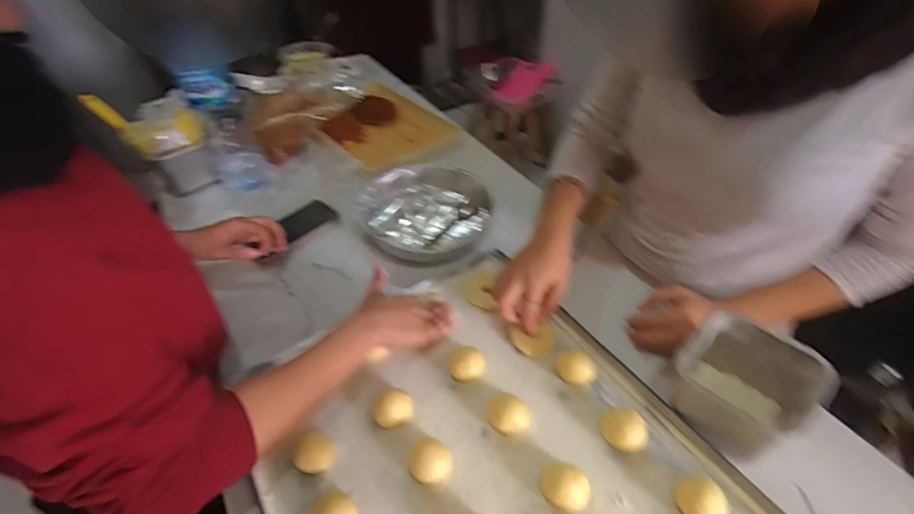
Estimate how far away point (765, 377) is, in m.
0.467
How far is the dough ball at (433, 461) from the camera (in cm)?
49.7
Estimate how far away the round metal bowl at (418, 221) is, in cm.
79.2
